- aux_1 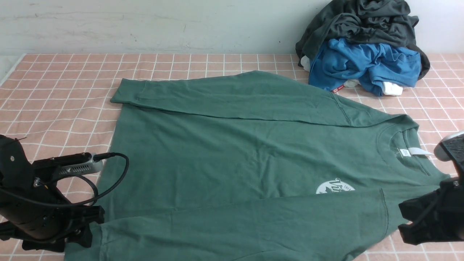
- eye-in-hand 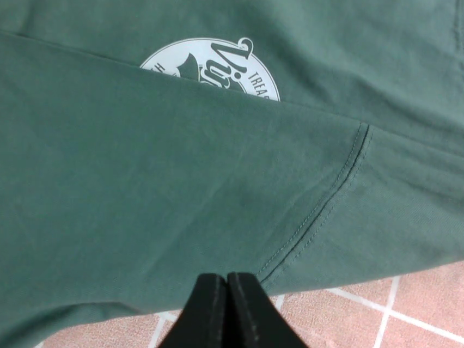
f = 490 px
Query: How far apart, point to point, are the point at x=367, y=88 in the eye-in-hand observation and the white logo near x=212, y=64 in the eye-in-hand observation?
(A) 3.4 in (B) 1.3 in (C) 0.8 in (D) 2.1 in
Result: A
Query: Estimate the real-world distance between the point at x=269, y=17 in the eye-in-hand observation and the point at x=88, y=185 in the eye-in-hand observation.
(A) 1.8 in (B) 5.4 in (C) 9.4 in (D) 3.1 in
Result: B
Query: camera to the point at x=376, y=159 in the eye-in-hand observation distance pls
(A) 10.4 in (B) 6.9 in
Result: A
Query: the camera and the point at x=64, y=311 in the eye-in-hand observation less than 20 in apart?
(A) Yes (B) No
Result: A
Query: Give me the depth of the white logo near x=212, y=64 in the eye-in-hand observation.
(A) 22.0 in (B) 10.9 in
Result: B
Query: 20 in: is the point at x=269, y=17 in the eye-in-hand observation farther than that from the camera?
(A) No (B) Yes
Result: A
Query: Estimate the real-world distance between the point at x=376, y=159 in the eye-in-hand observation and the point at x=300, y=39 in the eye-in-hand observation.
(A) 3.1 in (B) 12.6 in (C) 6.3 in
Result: A
